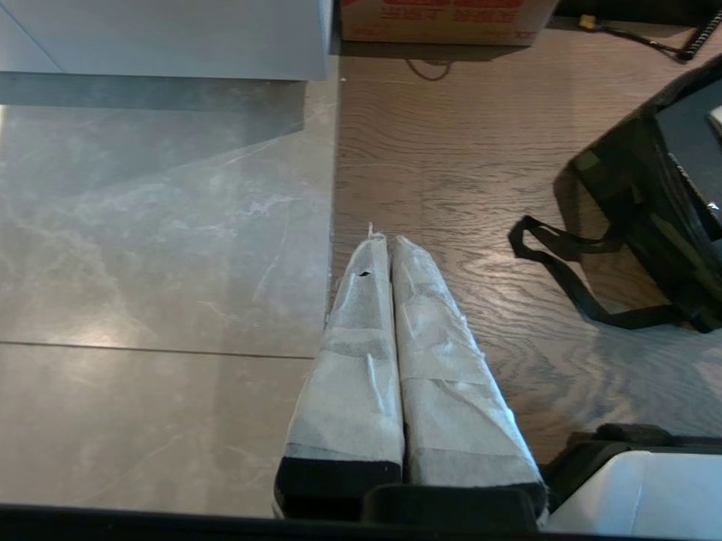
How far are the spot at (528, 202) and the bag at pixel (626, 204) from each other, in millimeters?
approximately 128 millimeters
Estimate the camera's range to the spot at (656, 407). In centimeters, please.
approximately 64.5 centimeters
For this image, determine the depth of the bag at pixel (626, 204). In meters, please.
approximately 0.625 meters
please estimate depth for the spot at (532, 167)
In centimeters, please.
approximately 71.9 centimeters
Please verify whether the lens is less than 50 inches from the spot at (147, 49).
yes
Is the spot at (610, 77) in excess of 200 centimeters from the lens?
no
